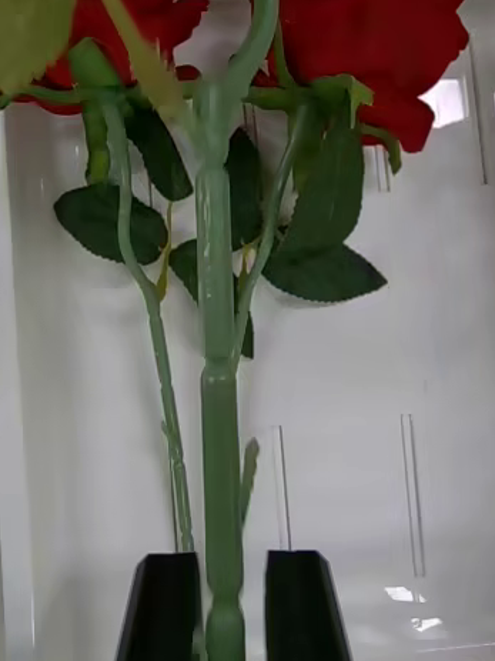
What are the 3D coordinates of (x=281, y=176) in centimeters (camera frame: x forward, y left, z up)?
(24.0, -1.5, 6.7)

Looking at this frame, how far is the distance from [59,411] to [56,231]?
3.23 inches

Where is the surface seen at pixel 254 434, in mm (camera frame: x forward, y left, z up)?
(258, -3, -47)

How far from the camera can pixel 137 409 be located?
0.838ft

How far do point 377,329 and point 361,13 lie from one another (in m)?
0.132

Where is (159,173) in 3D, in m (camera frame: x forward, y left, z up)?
(0.234, 0.038, 0.067)

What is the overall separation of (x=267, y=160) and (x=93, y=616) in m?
0.219

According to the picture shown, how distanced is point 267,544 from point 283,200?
0.506ft

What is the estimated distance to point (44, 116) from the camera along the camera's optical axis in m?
0.249

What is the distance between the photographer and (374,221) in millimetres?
261

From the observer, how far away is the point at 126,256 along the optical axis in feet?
0.765

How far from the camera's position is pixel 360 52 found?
203 mm

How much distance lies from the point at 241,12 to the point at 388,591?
0.908 feet

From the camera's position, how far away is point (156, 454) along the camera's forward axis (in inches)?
10.08

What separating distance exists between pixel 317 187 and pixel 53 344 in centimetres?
13.5

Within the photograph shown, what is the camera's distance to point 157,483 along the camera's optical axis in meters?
0.256

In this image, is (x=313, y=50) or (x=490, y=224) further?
(x=490, y=224)

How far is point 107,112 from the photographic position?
0.701 feet

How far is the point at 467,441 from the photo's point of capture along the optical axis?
0.870 ft
